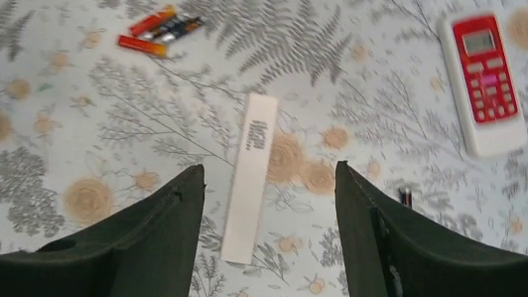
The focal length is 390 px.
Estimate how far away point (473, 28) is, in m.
0.347
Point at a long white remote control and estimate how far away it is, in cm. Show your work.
Position in the image: (485, 96)
Opposite edges: (465, 14), (500, 153)
Apparent size = sqrt((500 - 465)^2 + (153 - 14)^2) = 143 px
Physical size ≈ 12.8 cm
Distance from the camera = focal length * physical size / apparent size = 390 * 12.8 / 143 = 34.9 cm
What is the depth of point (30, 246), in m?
0.338
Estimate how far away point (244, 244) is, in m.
0.345
